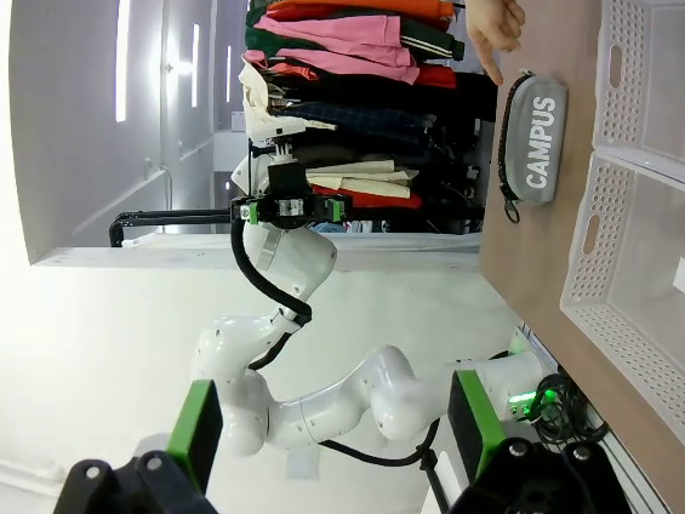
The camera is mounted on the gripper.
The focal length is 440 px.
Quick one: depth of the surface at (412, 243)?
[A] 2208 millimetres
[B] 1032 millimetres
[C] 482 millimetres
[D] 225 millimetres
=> [A]
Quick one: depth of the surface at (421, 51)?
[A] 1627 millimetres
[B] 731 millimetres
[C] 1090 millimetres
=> [A]
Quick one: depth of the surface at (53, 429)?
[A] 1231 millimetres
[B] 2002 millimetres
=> [B]
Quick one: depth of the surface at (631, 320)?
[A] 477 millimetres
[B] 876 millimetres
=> [A]
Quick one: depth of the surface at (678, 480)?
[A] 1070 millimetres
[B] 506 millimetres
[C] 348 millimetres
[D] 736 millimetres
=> [C]
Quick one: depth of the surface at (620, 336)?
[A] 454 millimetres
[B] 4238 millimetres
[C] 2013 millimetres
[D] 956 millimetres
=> [A]
